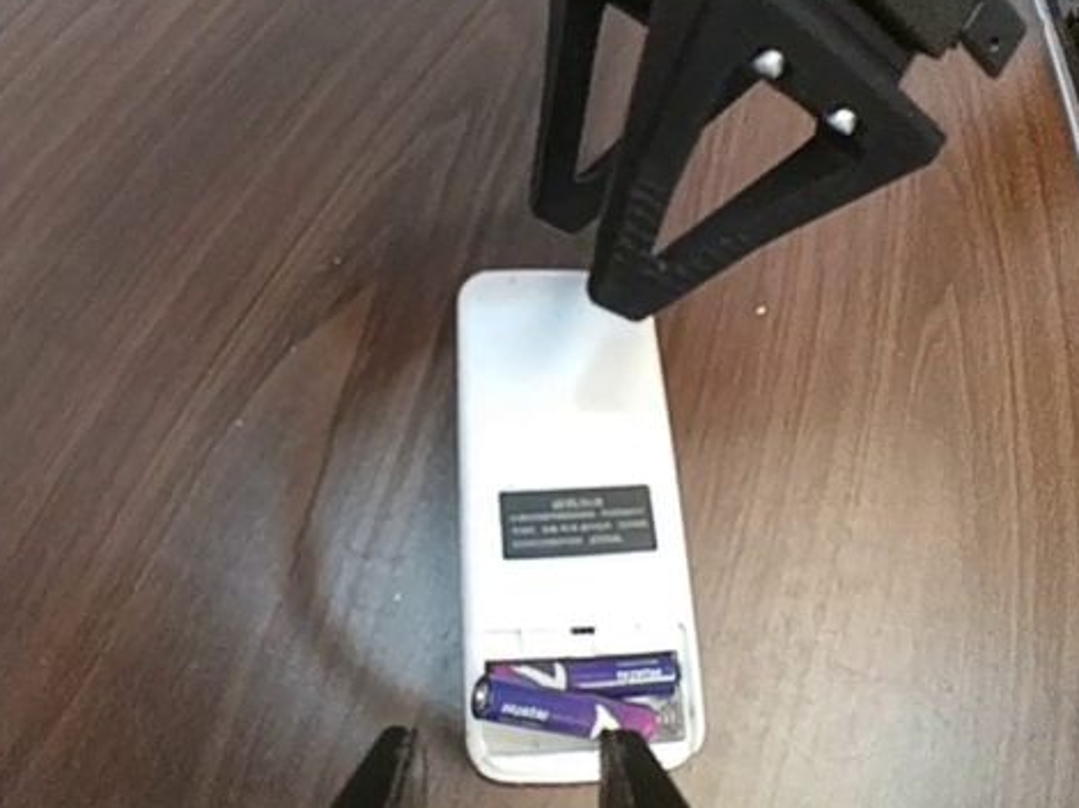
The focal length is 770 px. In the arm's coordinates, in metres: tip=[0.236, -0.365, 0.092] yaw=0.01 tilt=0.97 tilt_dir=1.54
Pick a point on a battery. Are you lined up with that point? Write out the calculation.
Battery: pixel (508, 703)
Going straight down, the gripper lands at: (492, 769)
Error right in the picture ≈ 0.003 m
Error up in the picture ≈ 0.015 m
Picture right, in the arm's axes = (cos(yaw), sin(yaw)) = (cos(0.01), sin(0.01)) = (1.000, 0.010)
Picture up, in the arm's axes = (-sin(yaw), cos(yaw)) = (-0.010, 1.000)
Move = error right × picture right + error up × picture up = 0.003 × (1.000, 0.010) + 0.015 × (-0.010, 1.000) = (0.003, 0.015) m
New position = tip + move = (0.236, -0.365) + (0.003, 0.015) = (0.239, -0.350) m
Distance to move = √(0.003² + 0.015²) = 0.015 m
Lined up (within 0.02 m)? 0.015 < 0.02, so yes
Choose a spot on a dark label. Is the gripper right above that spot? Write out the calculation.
Dark label: pixel (609, 519)
Going straight down, the gripper lands at: (492, 769)
Error right in the picture ≈ 0.027 m
Error up in the picture ≈ 0.059 m
Picture right, in the arm's axes = (cos(yaw), sin(yaw)) = (cos(0.01), sin(0.01)) = (1.000, 0.010)
Picture up, in the arm's axes = (-sin(yaw), cos(yaw)) = (-0.010, 1.000)
Move = error right × picture right + error up × picture up = 0.027 × (1.000, 0.010) + 0.059 × (-0.010, 1.000) = (0.026, 0.059) m
New position = tip + move = (0.236, -0.365) + (0.026, 0.059) = (0.262, -0.306) m
Distance to move = √(0.026² + 0.059²) = 0.064 m
Lined up (within 0.02 m)? 0.064 ≥ 0.02, so no
